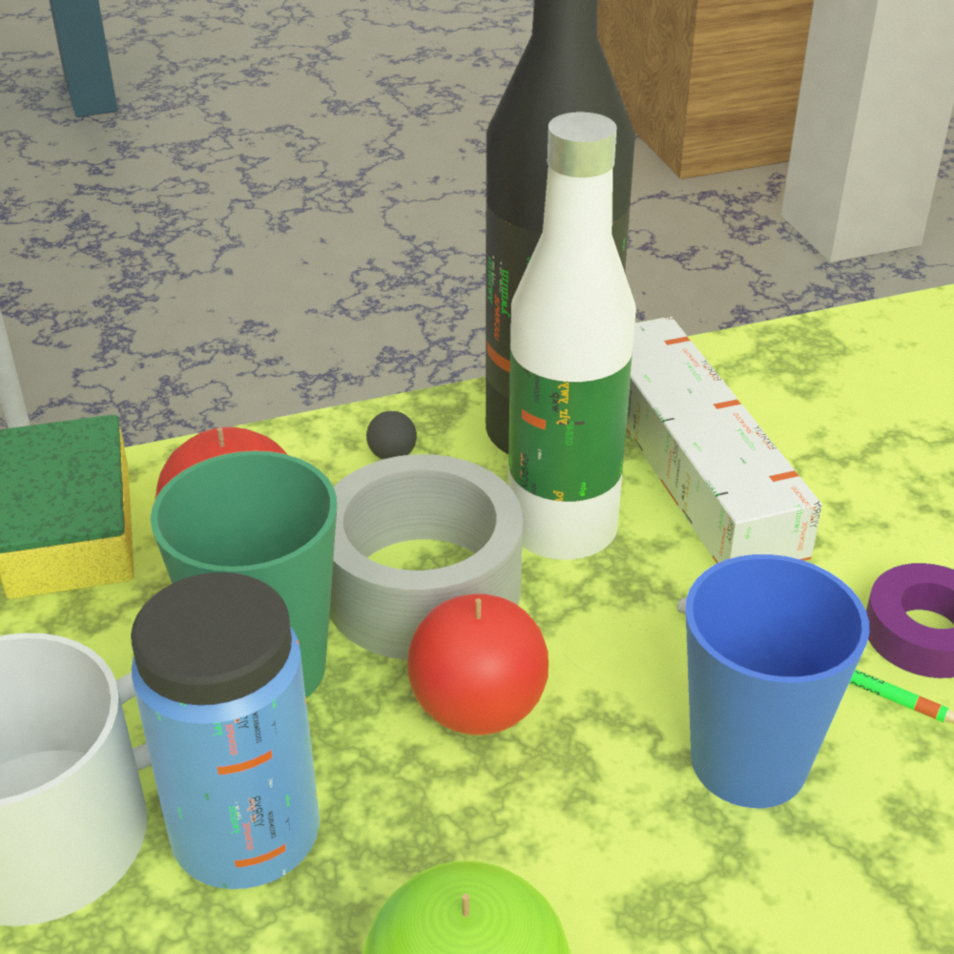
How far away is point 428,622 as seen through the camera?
0.627m

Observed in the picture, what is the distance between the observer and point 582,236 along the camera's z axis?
0.631 metres

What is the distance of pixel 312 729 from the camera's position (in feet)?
2.122

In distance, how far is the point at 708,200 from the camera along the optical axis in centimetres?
276.4

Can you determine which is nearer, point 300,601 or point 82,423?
point 300,601

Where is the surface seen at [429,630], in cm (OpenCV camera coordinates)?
(-2.1, 6.8, 62.2)

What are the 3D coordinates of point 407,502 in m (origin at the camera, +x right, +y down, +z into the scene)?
(-0.036, 0.013, 0.731)

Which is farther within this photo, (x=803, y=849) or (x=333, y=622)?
(x=333, y=622)

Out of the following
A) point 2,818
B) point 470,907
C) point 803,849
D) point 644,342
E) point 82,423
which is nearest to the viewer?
point 470,907

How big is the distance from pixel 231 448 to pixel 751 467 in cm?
27.0

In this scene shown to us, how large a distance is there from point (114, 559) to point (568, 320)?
0.862ft

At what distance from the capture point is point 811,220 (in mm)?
2605

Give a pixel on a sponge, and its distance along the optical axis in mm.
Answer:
[64,507], 712 mm

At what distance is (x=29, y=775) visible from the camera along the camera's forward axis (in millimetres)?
621

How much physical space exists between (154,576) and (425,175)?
222.8cm

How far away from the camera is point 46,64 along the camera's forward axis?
328.9 cm

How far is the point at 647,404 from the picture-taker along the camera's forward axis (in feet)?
2.567

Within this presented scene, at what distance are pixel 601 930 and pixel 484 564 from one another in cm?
17.9
